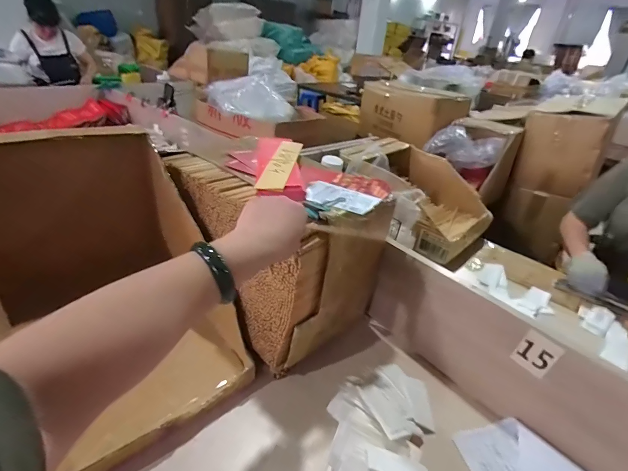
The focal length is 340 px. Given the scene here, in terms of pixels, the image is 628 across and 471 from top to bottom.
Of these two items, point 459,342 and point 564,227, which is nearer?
point 459,342

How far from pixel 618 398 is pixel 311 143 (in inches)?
37.86

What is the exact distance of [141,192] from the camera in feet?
3.23

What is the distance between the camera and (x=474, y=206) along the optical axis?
3.718 ft

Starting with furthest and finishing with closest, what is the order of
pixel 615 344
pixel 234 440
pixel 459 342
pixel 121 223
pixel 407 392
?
1. pixel 121 223
2. pixel 615 344
3. pixel 459 342
4. pixel 407 392
5. pixel 234 440

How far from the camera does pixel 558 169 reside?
136.7cm

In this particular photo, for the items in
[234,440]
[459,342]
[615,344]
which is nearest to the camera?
[234,440]

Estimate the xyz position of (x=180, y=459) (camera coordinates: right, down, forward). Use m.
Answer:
(-0.196, 0.329, 0.495)

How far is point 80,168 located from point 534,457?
0.99 metres

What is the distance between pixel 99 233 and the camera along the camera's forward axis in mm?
930

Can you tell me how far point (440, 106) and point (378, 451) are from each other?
1.38m

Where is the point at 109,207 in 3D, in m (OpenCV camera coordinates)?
(-0.550, -0.074, 0.905)

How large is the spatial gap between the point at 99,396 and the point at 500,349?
65.0cm

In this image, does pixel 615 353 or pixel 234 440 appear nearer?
pixel 234 440

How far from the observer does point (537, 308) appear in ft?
2.71

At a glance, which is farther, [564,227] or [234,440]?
[564,227]

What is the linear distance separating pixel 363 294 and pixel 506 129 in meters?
1.06

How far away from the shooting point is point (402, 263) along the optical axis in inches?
26.00

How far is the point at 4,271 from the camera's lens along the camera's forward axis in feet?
2.49

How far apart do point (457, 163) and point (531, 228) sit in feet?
1.53

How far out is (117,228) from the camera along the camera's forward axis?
0.98 metres

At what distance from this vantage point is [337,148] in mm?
1145

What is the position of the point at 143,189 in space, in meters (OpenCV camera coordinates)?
(-0.495, -0.134, 0.981)
